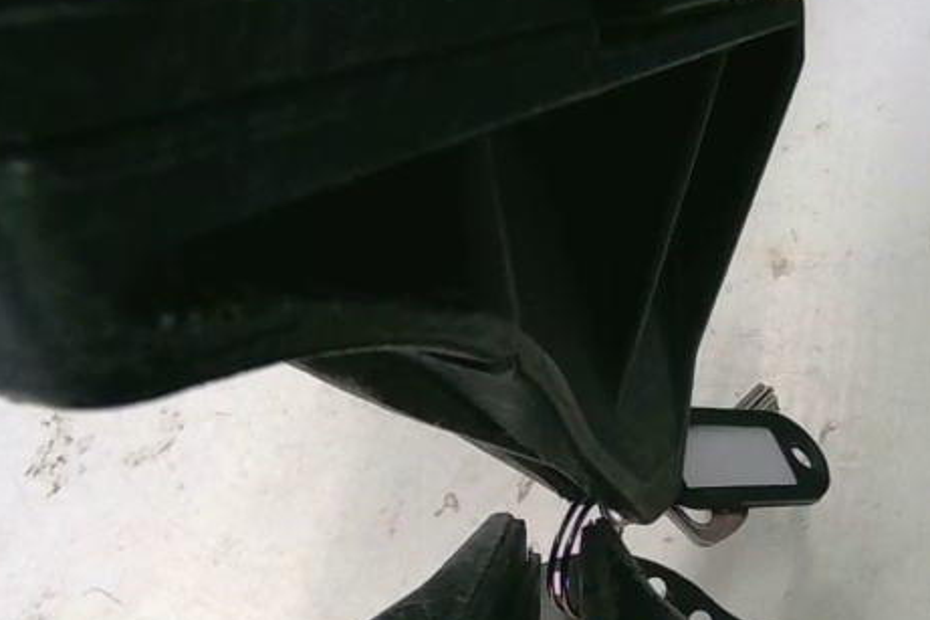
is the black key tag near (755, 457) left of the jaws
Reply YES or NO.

NO

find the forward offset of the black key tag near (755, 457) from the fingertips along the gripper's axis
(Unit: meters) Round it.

0.02 m

